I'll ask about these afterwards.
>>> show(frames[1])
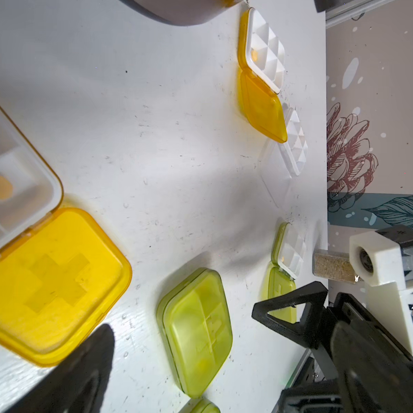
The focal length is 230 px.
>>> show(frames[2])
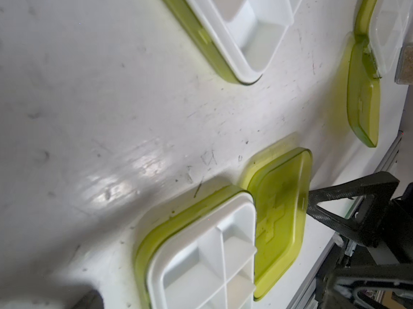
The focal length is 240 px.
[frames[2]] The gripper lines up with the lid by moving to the right.
